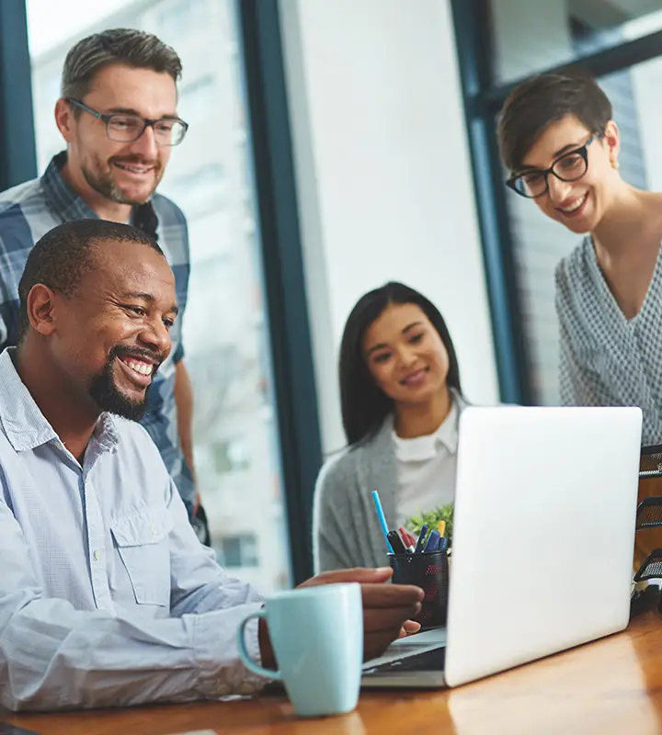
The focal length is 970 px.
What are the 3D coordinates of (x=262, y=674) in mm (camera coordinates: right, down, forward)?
(-64, 290, 913)

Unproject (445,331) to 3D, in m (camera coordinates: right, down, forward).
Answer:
(0.28, -0.09, 2.35)

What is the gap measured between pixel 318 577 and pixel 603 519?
35 cm

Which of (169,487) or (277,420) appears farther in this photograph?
(277,420)

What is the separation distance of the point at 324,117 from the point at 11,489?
1833mm

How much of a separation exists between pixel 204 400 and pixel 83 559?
1134 mm

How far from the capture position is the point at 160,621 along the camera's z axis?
1.02m

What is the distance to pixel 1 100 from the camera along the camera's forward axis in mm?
2021

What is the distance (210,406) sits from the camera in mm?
2504

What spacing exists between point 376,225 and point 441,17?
31.1 inches

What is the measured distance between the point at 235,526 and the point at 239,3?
1.50 m

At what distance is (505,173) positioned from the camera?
3.10 meters

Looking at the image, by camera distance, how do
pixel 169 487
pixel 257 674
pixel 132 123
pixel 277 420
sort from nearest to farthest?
pixel 257 674 < pixel 169 487 < pixel 132 123 < pixel 277 420

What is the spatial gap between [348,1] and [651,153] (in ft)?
3.34

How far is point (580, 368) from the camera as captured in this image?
2.21 metres

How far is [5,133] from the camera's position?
2.01 m

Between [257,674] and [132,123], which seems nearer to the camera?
[257,674]

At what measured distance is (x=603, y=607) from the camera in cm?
116

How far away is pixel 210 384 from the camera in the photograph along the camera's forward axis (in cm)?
250

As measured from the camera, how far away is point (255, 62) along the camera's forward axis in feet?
9.20

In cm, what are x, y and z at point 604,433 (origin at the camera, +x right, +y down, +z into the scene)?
(32, 8, 114)

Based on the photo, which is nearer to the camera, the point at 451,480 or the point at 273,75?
the point at 451,480

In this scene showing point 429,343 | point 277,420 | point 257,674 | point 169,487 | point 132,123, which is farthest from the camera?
point 277,420
